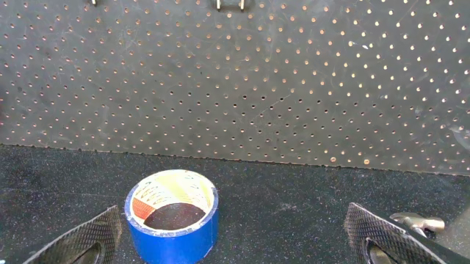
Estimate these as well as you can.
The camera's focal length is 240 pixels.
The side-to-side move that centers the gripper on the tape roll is 79 millimeters to the left.
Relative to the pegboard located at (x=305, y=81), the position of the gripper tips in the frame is lower.
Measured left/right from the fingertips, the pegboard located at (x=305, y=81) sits 92 millimeters to the right.
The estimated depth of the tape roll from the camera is 296 millimeters.
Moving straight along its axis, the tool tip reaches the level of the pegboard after 247 millimeters.
